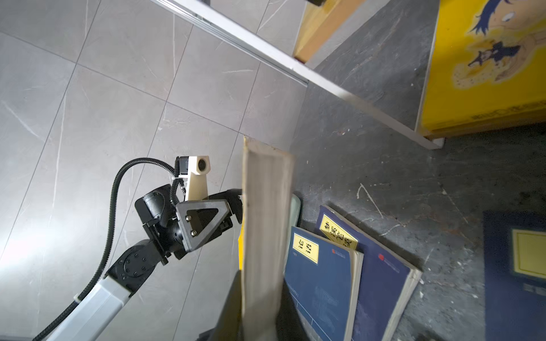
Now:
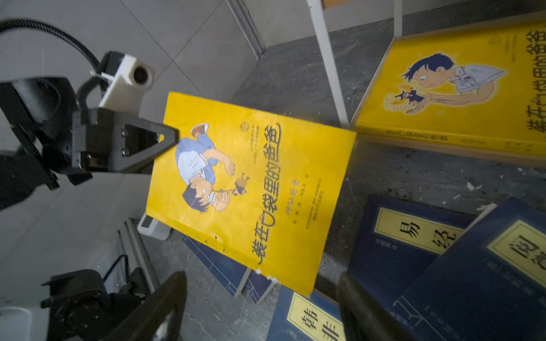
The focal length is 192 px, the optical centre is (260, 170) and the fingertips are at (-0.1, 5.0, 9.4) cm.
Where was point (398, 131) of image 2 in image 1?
[493, 112]
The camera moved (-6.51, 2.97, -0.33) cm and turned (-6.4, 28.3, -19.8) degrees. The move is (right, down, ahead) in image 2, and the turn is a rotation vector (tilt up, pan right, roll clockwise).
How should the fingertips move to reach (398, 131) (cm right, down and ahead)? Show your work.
In image 1: (493, 112)
Lens distortion: small
With the camera's turn undone = (493, 112) rotated by (6.4, -28.3, 19.8) degrees = (347, 156)
Disparity in x = 347 - 398 = -51 px
Pixels from centre = 347 - 260 = 87 px
Depth = (focal length * move right - pixels from centre * move ahead) / disparity = (192 * (-6.51) - 87 * (-0.33)) / (-51) = (-1249.92 - (-28.71)) / (-51) = -1221.21 / (-51) = 23.9 cm
Right of the camera ~ 17.3 cm
Down from the camera ~ -4.6 cm
From the fingertips = (right, down, depth) - fingertips = (17.3, -4.6, 23.9) - (-0.1, 5.0, 9.4) = (17.4, -9.6, 14.5) cm
Is that point where the fingertips would close? no
